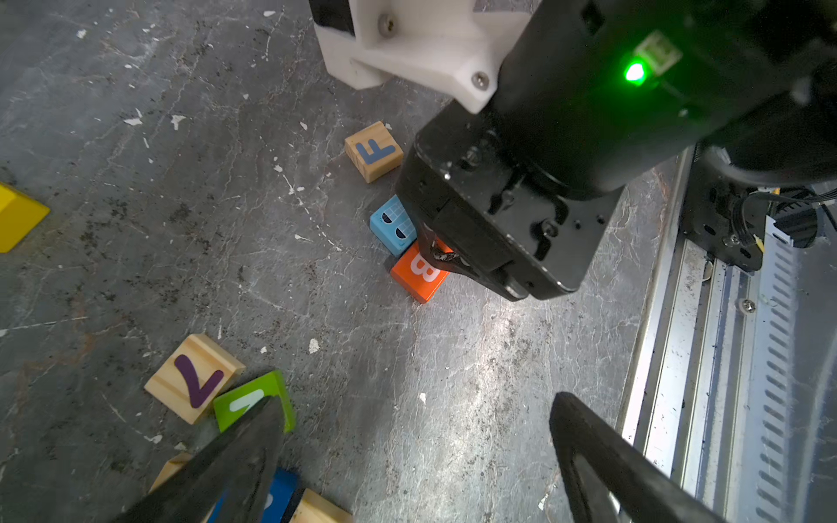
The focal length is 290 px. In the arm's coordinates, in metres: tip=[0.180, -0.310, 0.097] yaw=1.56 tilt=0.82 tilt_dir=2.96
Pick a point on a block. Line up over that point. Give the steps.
Block: at (199, 371)
Spot straight below the gripper: (393, 390)
Gap right in the image ≈ -0.099 m
Gap up in the image ≈ 0.012 m
Image right, in the arm's axes = (cos(yaw), sin(yaw)) = (cos(1.56), sin(1.56)) = (0.011, 1.000)
Image up, in the arm's axes = (-sin(yaw), cos(yaw)) = (-1.000, 0.011)
Move = gap right · image right + gap up · image up = -0.099 · (0.011, 1.000) + 0.012 · (-1.000, 0.011) = (-0.013, -0.099) m
New position = tip + move = (0.180, -0.310) + (-0.013, -0.099) = (0.167, -0.409) m
Distance to move = √((-0.013)² + (-0.099)²) = 0.100 m
Lined up to begin with (within 0.02 m)? 0.100 ≥ 0.02, so no
